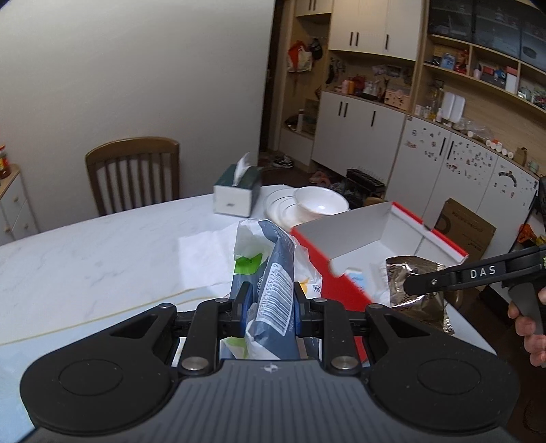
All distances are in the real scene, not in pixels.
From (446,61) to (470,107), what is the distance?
41.7 cm

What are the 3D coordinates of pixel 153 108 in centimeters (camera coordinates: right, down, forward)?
(-53.3, -53.9, 98.7)

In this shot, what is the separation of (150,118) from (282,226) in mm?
906

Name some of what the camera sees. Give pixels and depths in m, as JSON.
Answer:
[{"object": "table", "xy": [102, 259], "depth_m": 0.419}, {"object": "blue-and-white packet", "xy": [273, 283], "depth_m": 0.115}, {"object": "red box", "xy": [345, 245], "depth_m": 0.498}]

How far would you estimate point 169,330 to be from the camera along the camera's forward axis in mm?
83

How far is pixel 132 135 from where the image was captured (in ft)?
3.271

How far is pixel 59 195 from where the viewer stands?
0.898 m

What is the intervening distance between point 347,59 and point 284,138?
128.9 centimetres

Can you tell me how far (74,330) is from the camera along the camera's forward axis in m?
0.284

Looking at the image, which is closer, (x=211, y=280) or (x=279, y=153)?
(x=211, y=280)

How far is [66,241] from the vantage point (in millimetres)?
437

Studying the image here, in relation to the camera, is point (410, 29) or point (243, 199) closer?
point (243, 199)

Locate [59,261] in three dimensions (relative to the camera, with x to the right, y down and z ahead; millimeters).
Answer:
(-429, 71, 387)

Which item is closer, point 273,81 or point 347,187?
point 347,187

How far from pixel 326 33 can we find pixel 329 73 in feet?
2.257

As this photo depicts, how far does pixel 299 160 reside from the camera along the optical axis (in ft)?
9.761

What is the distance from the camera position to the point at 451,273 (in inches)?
6.37

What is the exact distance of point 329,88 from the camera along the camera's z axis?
235.8cm
